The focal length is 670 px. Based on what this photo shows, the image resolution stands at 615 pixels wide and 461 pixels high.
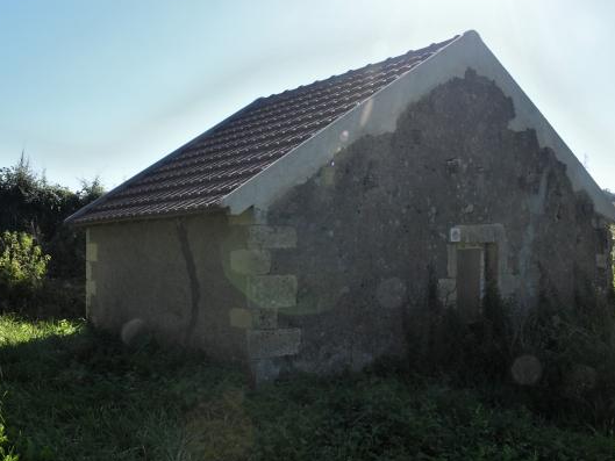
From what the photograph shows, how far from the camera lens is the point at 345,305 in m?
7.10

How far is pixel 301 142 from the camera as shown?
7.02 m

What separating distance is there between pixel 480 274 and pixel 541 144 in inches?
79.9

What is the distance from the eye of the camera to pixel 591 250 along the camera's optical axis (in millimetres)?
9900

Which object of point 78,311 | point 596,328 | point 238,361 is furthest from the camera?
point 78,311

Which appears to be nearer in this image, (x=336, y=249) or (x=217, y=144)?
(x=336, y=249)

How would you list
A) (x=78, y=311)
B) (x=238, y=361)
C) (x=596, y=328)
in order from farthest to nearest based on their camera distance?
(x=78, y=311) → (x=596, y=328) → (x=238, y=361)

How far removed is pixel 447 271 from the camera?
799 centimetres

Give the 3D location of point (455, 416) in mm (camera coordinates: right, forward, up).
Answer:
(1294, 5904, -1630)

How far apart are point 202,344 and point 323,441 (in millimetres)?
2387

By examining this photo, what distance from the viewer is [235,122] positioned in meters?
10.5

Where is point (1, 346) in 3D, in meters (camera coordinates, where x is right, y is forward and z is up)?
(-3.49, 7.68, -1.33)

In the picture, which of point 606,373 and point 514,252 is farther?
point 514,252

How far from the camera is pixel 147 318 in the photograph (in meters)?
8.18

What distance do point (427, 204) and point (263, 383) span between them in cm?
292

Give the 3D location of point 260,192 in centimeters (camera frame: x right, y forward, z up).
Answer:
(-44, 644, 37)

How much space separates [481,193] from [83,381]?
5.16 m

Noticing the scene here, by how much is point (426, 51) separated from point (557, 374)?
13.9 feet

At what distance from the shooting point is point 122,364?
23.4 feet

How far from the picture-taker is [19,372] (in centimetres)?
666

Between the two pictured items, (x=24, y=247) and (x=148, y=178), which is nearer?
(x=148, y=178)

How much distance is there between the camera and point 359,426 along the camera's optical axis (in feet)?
17.7

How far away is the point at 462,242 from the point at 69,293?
7551 millimetres
